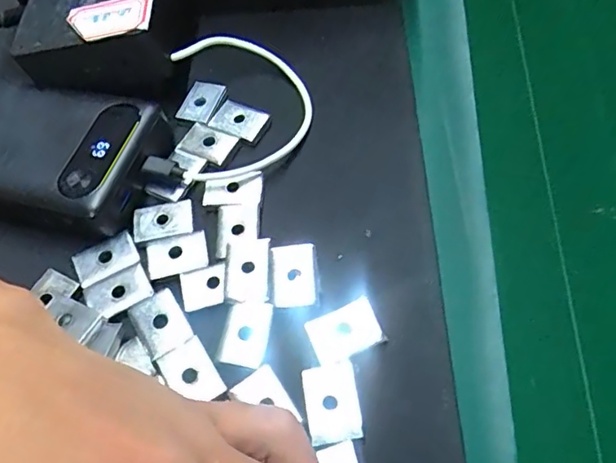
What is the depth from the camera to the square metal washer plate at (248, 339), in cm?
22.1
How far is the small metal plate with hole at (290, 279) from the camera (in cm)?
22.9
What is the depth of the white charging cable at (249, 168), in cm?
28.1
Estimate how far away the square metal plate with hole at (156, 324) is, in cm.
22.9
